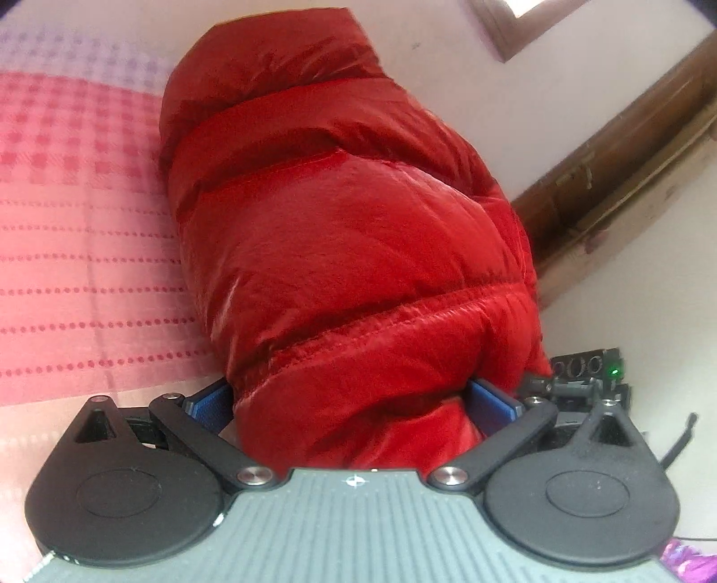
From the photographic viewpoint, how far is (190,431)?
0.241 feet

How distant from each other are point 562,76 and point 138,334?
2.724ft

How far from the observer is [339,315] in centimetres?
11.0

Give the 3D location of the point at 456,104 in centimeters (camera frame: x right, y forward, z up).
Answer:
(19.4, 53.9, 36.2)

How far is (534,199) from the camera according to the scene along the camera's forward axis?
86.3 centimetres

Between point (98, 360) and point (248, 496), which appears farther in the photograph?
point (98, 360)

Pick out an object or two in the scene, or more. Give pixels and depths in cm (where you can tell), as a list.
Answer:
- bed (66, 314): 11.8 cm
- red puffer jacket (340, 232)
- plain pale wall (447, 54): 44.3 cm

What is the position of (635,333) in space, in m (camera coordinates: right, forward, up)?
(1.047, 0.908, -0.144)

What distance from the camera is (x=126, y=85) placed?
23.5 centimetres

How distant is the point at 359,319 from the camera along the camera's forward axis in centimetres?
11.1

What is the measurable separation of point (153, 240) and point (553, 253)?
129.0cm

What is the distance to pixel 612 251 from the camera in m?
1.065

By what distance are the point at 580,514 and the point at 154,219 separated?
0.250 m

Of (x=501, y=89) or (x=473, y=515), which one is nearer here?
(x=473, y=515)

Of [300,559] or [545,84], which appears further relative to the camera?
[545,84]

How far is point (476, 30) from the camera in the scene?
399mm

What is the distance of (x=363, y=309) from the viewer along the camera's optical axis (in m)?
0.112

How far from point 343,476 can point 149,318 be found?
146 mm
